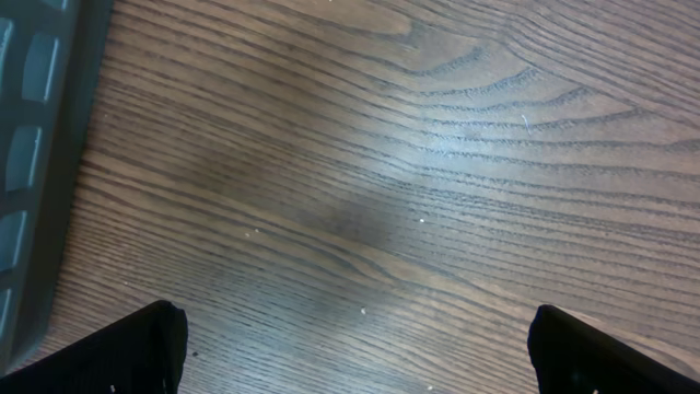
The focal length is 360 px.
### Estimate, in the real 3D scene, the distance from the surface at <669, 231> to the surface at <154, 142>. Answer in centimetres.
29 centimetres

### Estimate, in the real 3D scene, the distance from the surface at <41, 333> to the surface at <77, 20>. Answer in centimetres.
17 centimetres

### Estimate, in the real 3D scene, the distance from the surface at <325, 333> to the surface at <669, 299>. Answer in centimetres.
21 centimetres

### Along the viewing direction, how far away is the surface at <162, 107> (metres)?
0.19 metres

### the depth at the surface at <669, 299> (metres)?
0.21 metres

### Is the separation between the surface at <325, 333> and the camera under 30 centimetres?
yes

